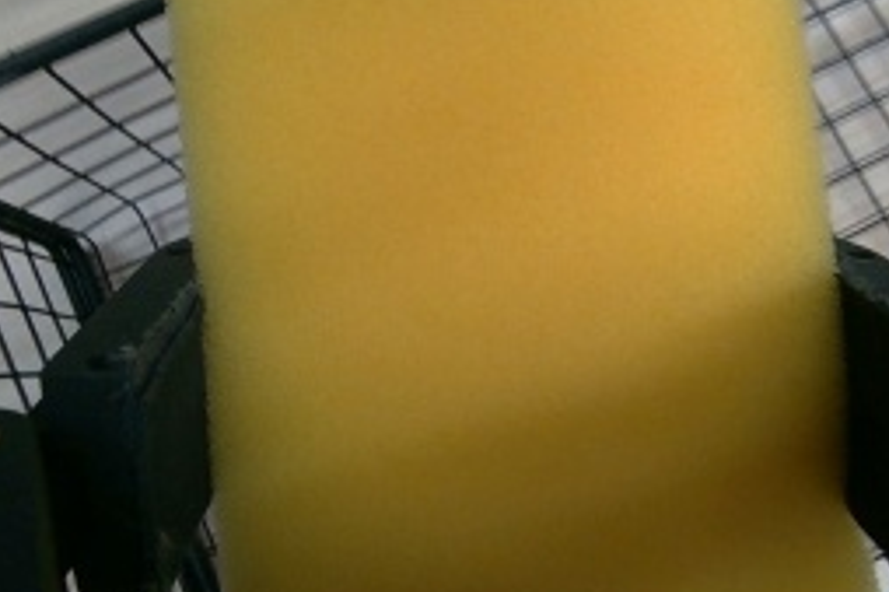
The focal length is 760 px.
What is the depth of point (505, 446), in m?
0.077
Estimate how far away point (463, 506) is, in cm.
7.7
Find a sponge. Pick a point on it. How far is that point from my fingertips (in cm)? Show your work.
Where the fingertips would meet: pixel (506, 275), depth: about 11.4 cm
Sponge: pixel (505, 278), depth: about 7.8 cm
Ahead = object depth - fingertip depth = 7.8 - 11.4 = -3.6 cm
Right of the fingertips: about -0.3 cm
Down from the fingertips: about -0.2 cm
Total distance = sqrt(ahead^2 + right^2 + down^2) = sqrt((-3.6)^2 + (-0.3)^2 + (-0.2)^2) = 3.6 cm
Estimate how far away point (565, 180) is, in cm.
7.8
